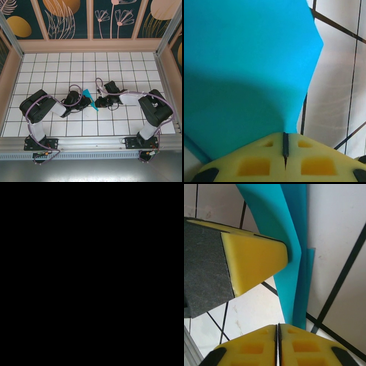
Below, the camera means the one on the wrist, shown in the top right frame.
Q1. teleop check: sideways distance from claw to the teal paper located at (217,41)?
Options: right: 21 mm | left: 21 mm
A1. left: 21 mm

